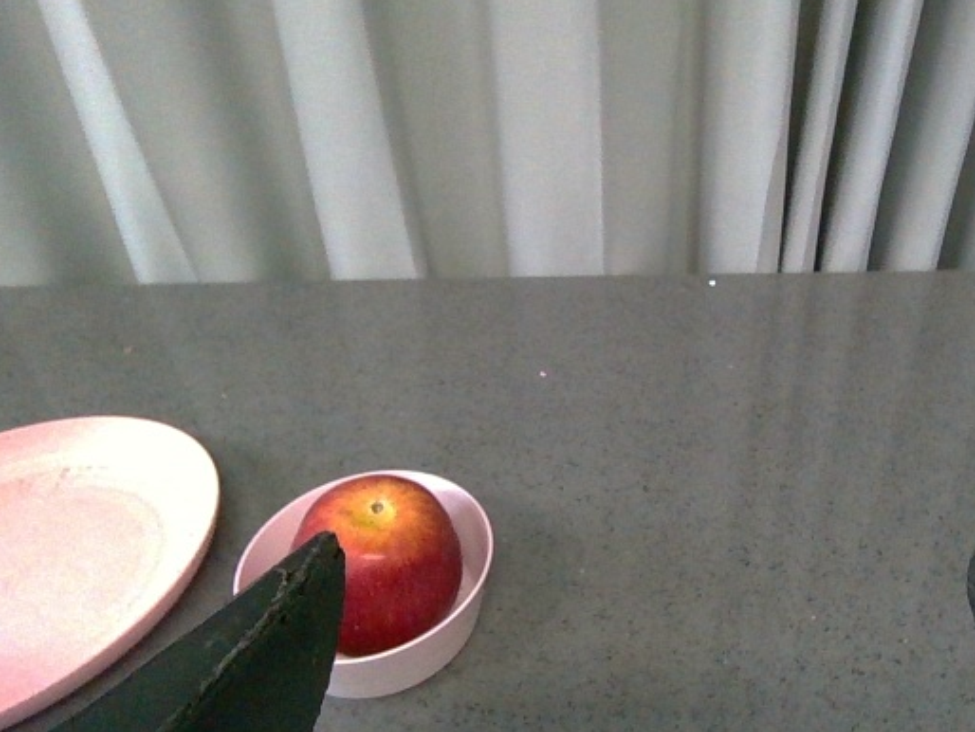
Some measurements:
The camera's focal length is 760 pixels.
How do I reposition the tool tip sideways and up or down so it's aimed at the bowl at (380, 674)? Roughly is fine. Answer in a sentence.
Centering the claw on the bowl means moving it 0.10 m left and 0.20 m down.

Forward gap along the gripper's pointing direction between gripper tips and the apple? Roughly is fine. Answer in a sentence.
Along where the gripper points, the separation between its tips and the apple is 0.18 m.

What is the forward (approach-axis) distance from the jaw tips to the bowl? Roughly is fine. Answer in a sentence.
Along the gripper's pointing direction, the bowl lies ahead of the fingertips by 0.14 m.

Left of the end effector or right of it, where's the apple? Answer in a sentence.
In this image, the apple sits on the gripper's left.

